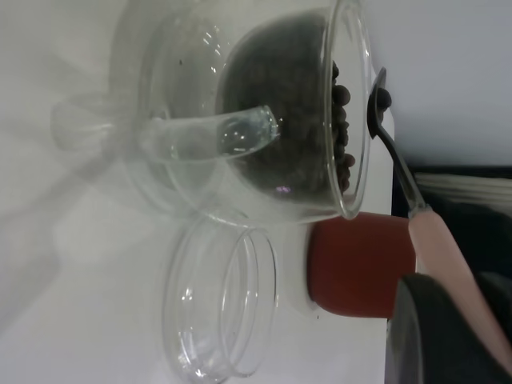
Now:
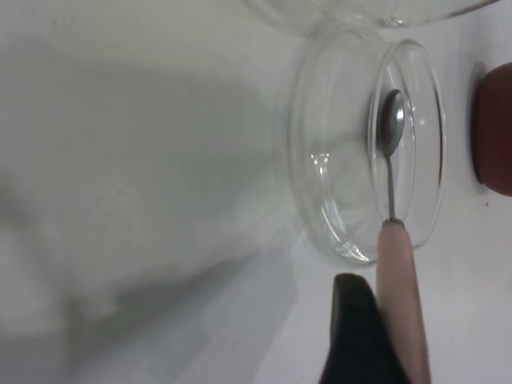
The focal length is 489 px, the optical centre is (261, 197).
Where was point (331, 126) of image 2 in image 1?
[196, 277]
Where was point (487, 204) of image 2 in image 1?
[318, 317]
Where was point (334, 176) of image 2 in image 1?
[194, 315]
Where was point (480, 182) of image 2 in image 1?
[312, 300]
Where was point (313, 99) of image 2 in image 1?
[184, 260]
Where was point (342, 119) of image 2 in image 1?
[205, 270]
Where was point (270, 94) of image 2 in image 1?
[152, 262]
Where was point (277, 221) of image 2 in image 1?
[146, 357]
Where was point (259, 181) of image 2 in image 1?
[137, 328]
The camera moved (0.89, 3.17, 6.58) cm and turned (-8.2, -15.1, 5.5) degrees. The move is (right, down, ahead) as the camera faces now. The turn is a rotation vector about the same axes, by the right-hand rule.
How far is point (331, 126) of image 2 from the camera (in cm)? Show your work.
Same point in image 1: (196, 277)
Lens distortion: small
With the camera's turn undone = (196, 277) rotated by (8.2, 15.1, -5.5) degrees = (330, 206)
Parallax in y = 206 - 126 = 80 px
Pixels from centre = 206 - 197 = 9 px
Depth = (focal length * move down - pixels from centre * move ahead) / parallax = (489 * 3.17 - 9 * 6.58) / 80 = (1550.13 - 59.22) / 80 = 1490.91 / 80 = 18.6 cm
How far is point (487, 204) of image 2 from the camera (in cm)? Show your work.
Same point in image 1: (318, 317)
Lens distortion: small
With the camera's turn undone = (318, 317) rotated by (8.2, 15.1, -5.5) degrees = (462, 238)
Parallax in y = 238 - 204 = 34 px
Pixels from centre = 238 - 197 = 41 px
Depth = (focal length * move down - pixels from centre * move ahead) / parallax = (489 * 3.17 - 41 * 6.58) / 34 = (1550.13 - 269.78) / 34 = 1280.35 / 34 = 37.7 cm
